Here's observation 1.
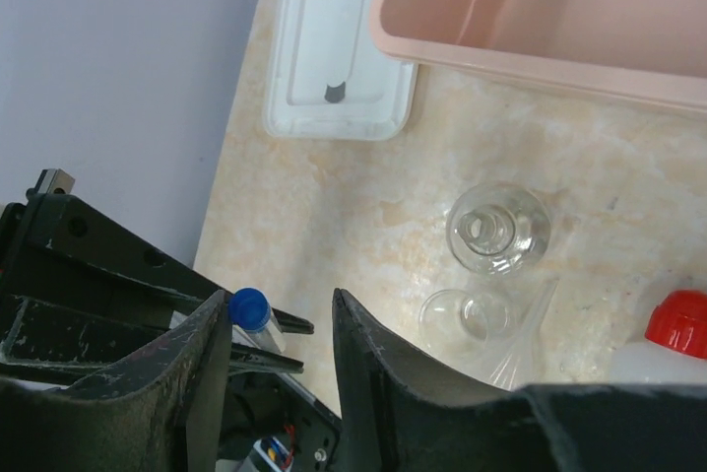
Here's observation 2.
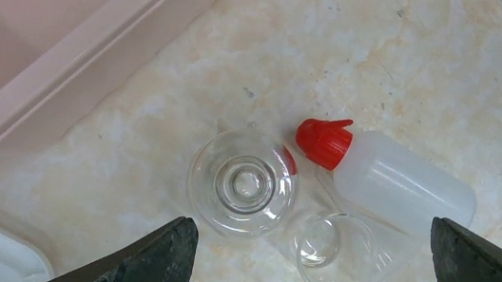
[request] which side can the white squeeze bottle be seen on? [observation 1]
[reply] right
